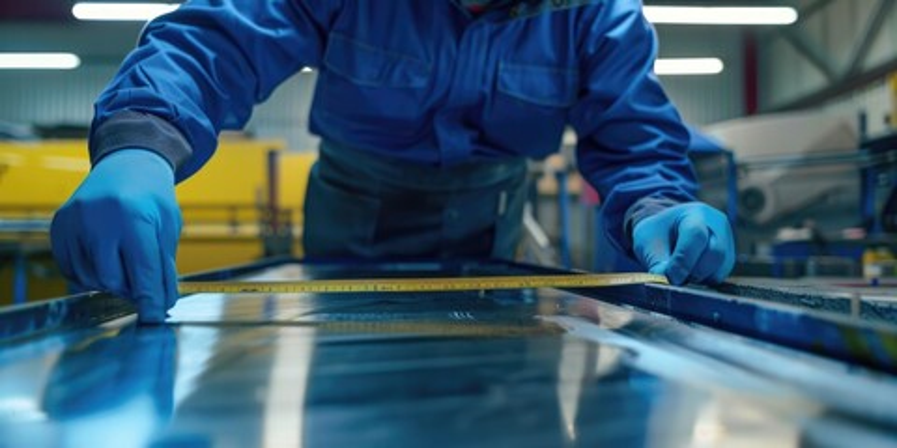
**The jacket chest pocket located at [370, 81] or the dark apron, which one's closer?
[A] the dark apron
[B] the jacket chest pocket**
[B]

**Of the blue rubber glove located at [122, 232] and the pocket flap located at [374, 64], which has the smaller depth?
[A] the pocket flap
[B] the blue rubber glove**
[B]

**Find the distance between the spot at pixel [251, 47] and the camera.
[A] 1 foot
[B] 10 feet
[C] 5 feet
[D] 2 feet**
[C]

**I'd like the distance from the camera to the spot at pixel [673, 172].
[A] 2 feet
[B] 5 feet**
[B]

